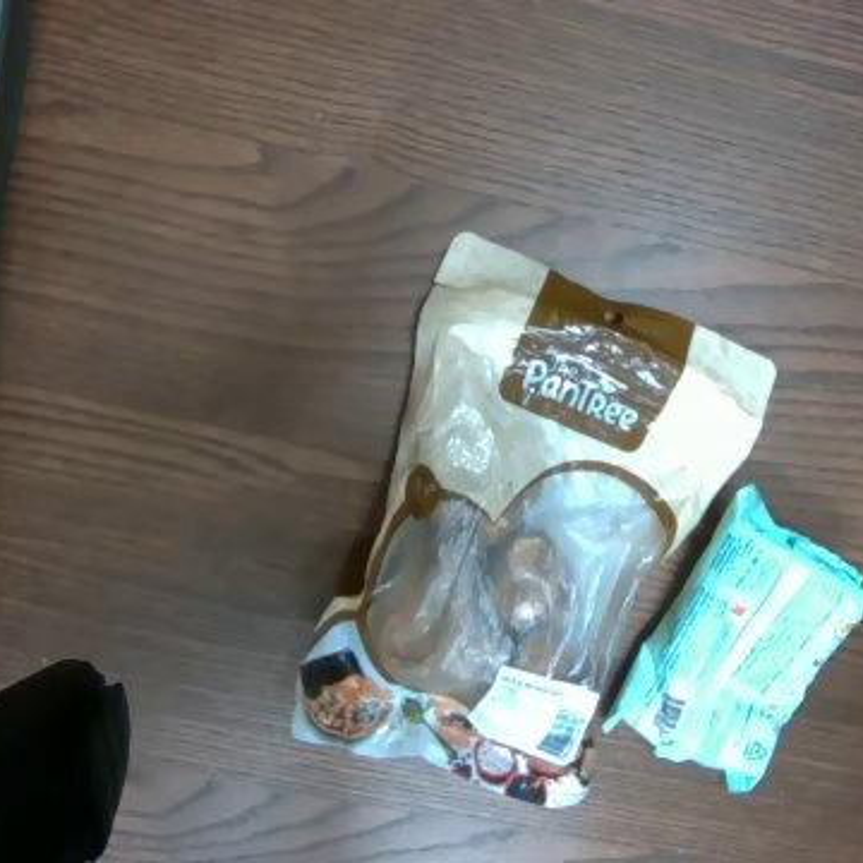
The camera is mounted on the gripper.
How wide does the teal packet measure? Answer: approximately 70 millimeters
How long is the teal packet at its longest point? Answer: approximately 116 millimeters
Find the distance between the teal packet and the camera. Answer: approximately 338 millimeters
